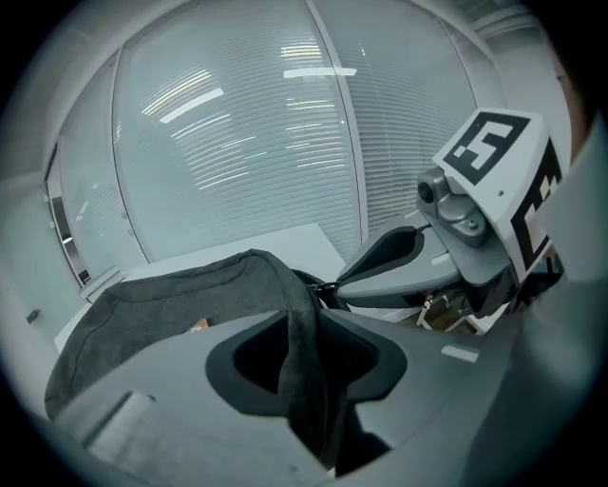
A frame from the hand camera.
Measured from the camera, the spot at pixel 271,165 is 48.8 centimetres away.
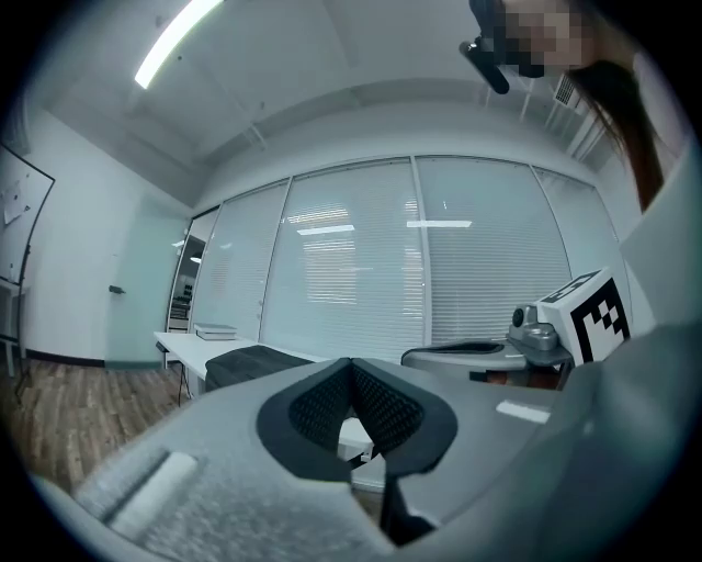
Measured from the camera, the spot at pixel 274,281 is 118.7 centimetres away.
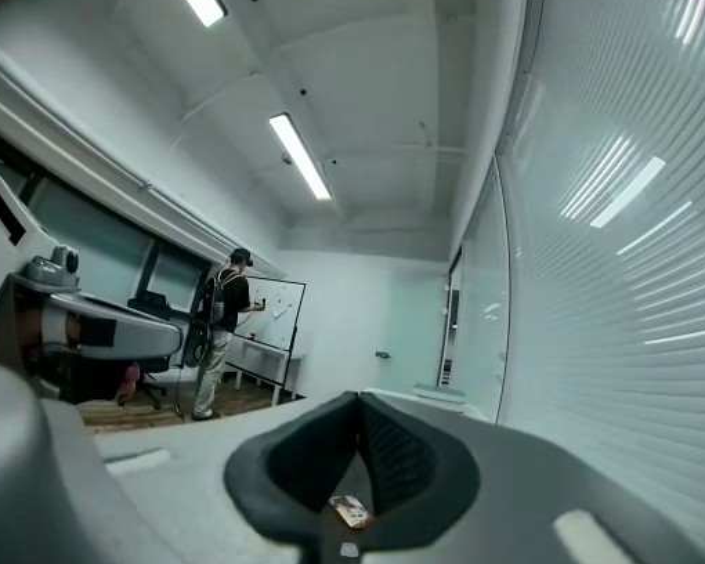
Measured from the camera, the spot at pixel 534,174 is 64.2 centimetres away.
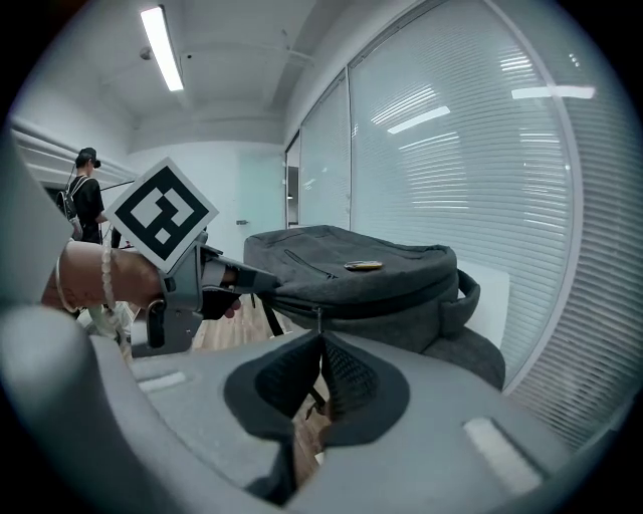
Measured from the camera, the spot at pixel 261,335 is 131.6 centimetres away.
